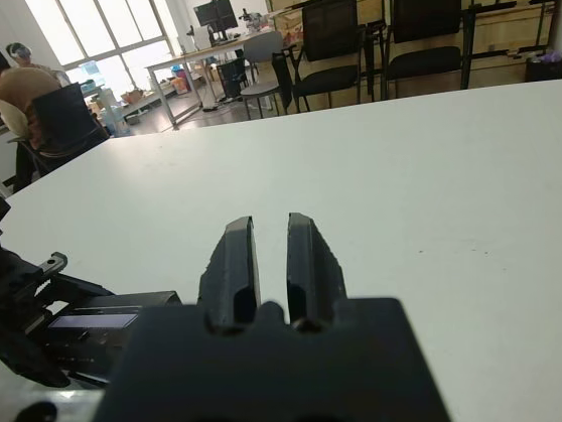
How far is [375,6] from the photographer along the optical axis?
256.0cm

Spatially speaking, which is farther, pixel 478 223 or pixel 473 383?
pixel 478 223

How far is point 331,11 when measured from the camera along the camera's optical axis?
247.8 centimetres

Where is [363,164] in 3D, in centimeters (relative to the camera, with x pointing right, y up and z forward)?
(11.3, 6.4, 42.1)

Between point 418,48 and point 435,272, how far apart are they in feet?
8.853

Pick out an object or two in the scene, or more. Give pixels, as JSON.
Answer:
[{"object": "seated person", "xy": [19, 83]}]

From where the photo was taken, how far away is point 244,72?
376.8cm

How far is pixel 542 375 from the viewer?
157mm

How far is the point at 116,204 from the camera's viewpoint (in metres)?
0.512

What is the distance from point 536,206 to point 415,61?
2303 mm

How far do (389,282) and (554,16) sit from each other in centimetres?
288.9

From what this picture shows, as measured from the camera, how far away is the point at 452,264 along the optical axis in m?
0.239

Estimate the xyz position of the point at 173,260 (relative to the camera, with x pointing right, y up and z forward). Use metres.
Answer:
(-0.122, -0.056, 0.334)

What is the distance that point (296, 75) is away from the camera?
100.67 inches

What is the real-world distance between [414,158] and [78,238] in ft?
1.607

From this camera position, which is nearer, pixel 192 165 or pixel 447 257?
pixel 447 257

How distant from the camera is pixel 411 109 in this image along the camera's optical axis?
1.818 feet

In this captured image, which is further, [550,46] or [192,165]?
[550,46]
